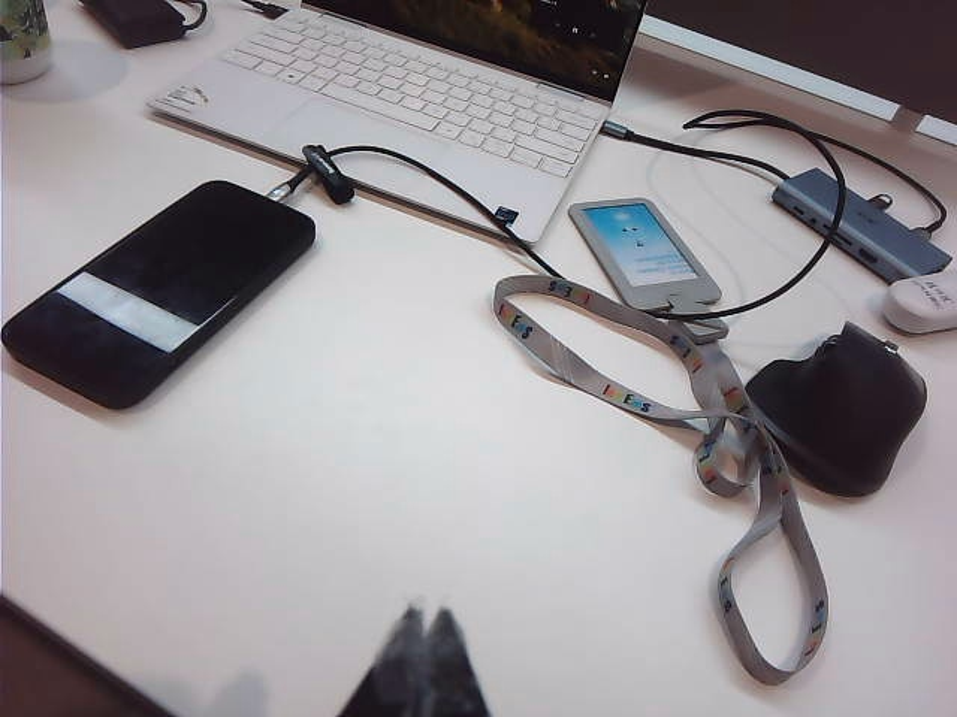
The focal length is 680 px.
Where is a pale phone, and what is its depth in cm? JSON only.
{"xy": [645, 253], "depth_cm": 45.5}
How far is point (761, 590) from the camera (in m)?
0.308
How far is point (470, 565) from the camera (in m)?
0.297
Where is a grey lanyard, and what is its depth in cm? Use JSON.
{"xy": [719, 435], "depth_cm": 35.1}
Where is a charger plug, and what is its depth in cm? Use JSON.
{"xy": [286, 185], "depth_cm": 43.7}
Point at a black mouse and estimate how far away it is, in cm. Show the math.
Position in the image: (838, 410)
Edge pixels: (813, 351), (888, 474)
Span in the image = √((888 − 813)² + (474 − 351)²) = 144 px
Real span ≈ 7.1 cm
Distance from the camera = focal length × real span ÷ span in the image = 680 × 7.1 ÷ 144 = 33.5 cm
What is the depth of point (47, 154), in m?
0.438
